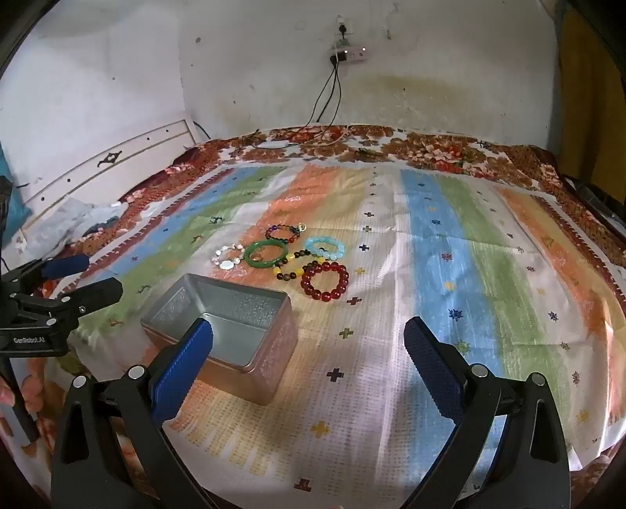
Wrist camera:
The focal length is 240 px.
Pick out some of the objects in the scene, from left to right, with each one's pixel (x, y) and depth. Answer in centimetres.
- white bead bracelet: [227, 265], 37.3 cm
- metal rectangular tin: [254, 329], 26.7 cm
- yellow and black bracelet: [277, 271], 35.3 cm
- dark multicolored bead bracelet: [295, 231], 44.8 cm
- red bead bracelet: [314, 267], 35.7 cm
- light blue bead bracelet: [339, 253], 38.0 cm

